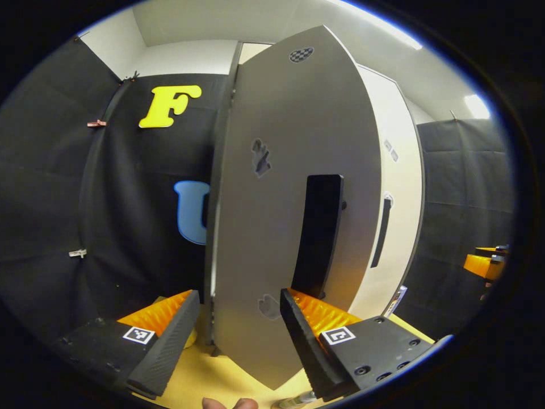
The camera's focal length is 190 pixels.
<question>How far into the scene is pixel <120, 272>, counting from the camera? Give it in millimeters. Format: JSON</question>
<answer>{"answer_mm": 591}</answer>
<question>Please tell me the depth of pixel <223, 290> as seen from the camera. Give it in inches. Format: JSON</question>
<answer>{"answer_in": 11.7}</answer>
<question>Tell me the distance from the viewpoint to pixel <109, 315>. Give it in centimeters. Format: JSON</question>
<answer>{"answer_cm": 48.3}</answer>
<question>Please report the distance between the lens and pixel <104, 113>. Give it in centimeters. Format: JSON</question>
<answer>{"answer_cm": 50.0}</answer>
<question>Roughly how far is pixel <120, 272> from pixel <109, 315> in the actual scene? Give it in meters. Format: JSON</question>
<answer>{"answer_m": 0.354}</answer>
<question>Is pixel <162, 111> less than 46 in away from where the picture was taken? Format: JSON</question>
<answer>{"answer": true}</answer>
